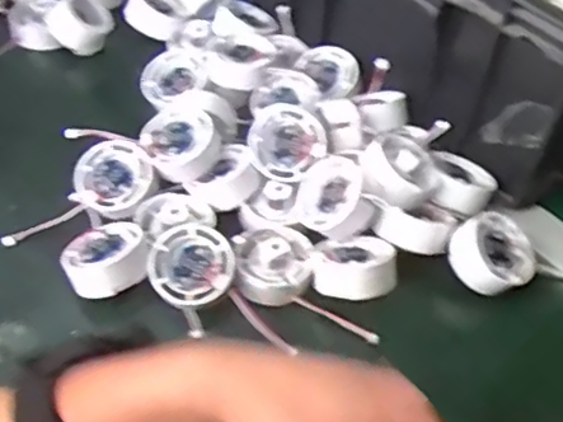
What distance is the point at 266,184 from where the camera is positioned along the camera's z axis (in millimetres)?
554

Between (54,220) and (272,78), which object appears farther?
(272,78)

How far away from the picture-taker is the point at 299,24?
691mm

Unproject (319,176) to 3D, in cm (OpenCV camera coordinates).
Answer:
(2.8, -2.6, 54.1)

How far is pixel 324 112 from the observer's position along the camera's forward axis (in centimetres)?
59.9

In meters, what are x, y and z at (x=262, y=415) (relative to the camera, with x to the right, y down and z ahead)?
(-0.009, 0.091, 0.331)

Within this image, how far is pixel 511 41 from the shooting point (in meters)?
0.51

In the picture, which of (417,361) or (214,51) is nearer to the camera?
(417,361)

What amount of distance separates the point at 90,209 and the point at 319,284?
18.1 centimetres

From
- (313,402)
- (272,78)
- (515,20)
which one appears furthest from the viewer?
(272,78)

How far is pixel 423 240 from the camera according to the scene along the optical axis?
1.733 ft

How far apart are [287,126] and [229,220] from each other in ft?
0.27

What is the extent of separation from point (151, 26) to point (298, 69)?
16.3cm

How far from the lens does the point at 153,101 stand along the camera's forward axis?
64.9cm

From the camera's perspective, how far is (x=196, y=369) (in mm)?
342

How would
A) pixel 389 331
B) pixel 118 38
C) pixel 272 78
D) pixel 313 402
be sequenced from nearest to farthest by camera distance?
pixel 313 402, pixel 389 331, pixel 272 78, pixel 118 38

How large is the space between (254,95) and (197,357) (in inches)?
12.95

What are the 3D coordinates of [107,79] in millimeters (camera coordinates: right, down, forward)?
(-171, -129, 722)

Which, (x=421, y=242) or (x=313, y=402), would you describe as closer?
(x=313, y=402)

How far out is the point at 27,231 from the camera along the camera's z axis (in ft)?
1.79

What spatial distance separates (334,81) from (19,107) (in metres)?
0.30

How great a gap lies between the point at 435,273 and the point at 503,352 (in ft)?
0.26

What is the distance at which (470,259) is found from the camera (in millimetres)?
520
